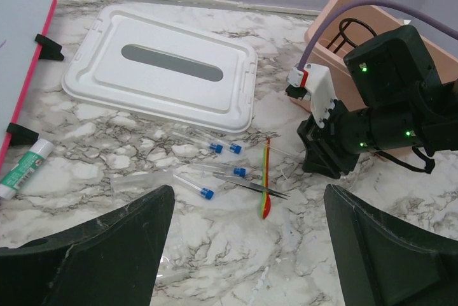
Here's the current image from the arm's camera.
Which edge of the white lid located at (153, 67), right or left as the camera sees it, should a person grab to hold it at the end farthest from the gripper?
Left
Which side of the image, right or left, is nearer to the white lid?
Left
